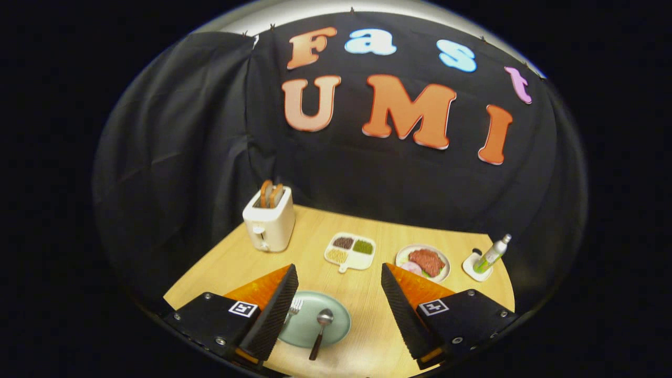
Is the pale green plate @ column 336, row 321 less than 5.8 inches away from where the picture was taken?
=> No.
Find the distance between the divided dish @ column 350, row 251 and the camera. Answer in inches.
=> Approx. 22.0 inches.
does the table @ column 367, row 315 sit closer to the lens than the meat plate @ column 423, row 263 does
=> Yes.
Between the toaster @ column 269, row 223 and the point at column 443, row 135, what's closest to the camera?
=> The toaster @ column 269, row 223.
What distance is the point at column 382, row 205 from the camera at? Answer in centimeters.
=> Approx. 81.1 centimeters.
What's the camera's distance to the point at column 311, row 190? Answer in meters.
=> Approx. 0.916 meters.
